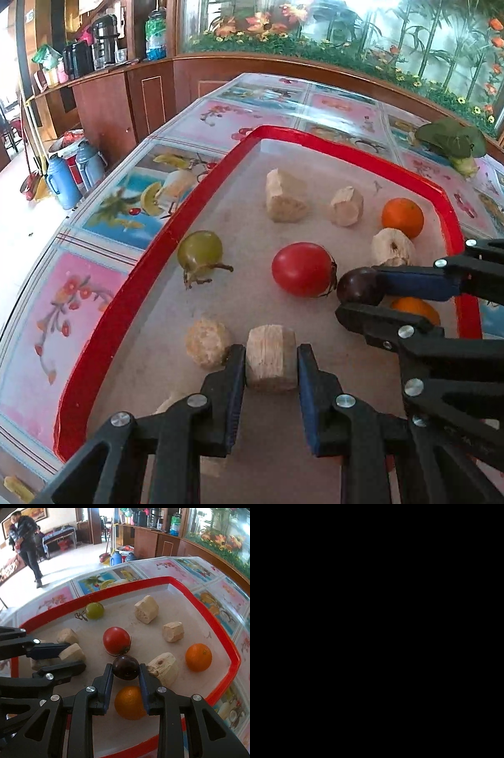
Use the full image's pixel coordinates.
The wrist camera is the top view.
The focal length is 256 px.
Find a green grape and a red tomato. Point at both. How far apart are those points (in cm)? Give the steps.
Green grape: at (199, 250), depth ≈ 13.5 cm
Red tomato: at (303, 269), depth ≈ 13.1 cm
Difference in the image plane ≈ 5.6 cm
Depth difference = 13.5 − 13.1 = 0.4 cm
Straight-line distance = √(difference in the image plane² + depth difference²) = √(5.6² + 0.4²) = 5.6 cm
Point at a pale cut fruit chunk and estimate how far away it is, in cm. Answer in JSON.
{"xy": [271, 364], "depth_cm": 10.4}
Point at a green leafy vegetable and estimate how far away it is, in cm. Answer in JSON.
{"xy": [452, 139], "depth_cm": 28.3}
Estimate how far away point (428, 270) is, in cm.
11.5
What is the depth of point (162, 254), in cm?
13.5
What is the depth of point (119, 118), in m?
0.94
